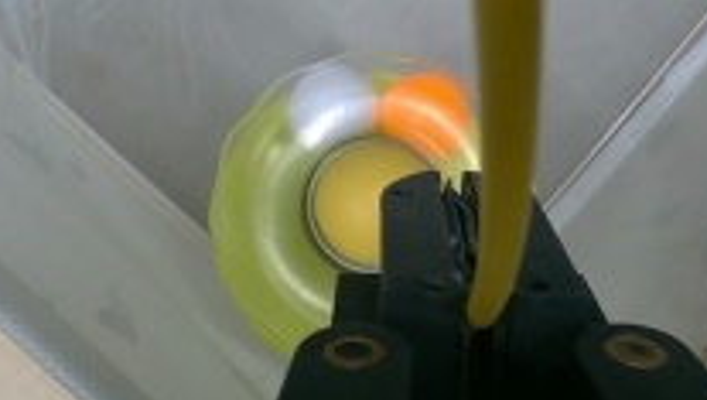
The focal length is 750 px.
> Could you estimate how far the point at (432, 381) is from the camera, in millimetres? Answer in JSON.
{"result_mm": 84}
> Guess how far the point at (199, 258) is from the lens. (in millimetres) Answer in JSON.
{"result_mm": 306}
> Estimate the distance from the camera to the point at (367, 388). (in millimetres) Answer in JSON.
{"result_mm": 69}
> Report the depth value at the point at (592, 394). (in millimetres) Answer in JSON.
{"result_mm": 68}
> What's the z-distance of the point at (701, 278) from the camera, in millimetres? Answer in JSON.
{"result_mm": 200}
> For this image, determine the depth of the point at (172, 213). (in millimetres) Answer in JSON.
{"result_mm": 305}
